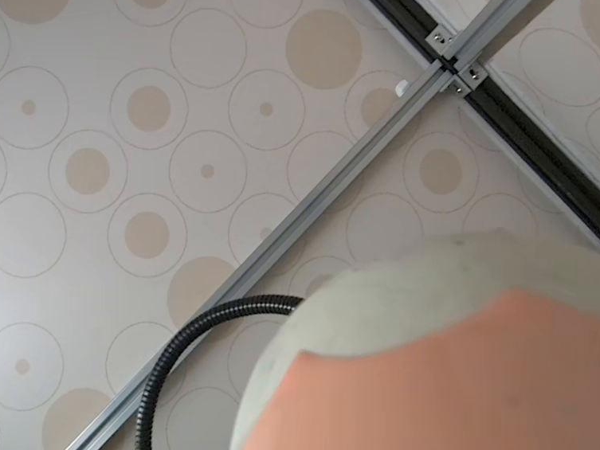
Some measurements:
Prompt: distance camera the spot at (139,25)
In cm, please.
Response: 70.7

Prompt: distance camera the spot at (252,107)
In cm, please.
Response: 71.5

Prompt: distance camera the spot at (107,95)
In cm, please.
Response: 69.1

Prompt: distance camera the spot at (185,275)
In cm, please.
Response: 67.7

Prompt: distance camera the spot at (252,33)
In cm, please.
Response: 72.7

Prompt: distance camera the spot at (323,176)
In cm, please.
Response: 71.6

